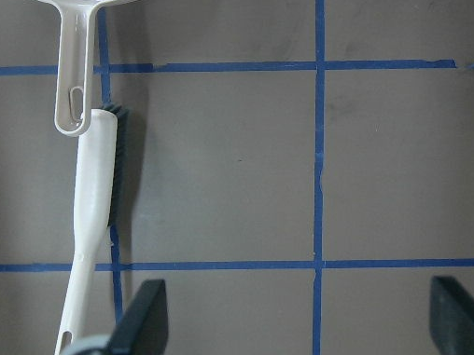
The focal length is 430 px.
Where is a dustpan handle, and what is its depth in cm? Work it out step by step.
Pixel: (76, 43)
Edges: (71, 135), (77, 10)
Size in the image = sqrt((77 - 71)^2 + (135 - 10)^2) = 125 px
Real size: about 12.1 cm
Distance = focal length * real size / size in the image = 430 * 12.1 / 125 = 41.6 cm
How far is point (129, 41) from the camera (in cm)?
48.4
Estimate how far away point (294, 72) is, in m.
0.49
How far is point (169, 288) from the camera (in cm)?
52.6
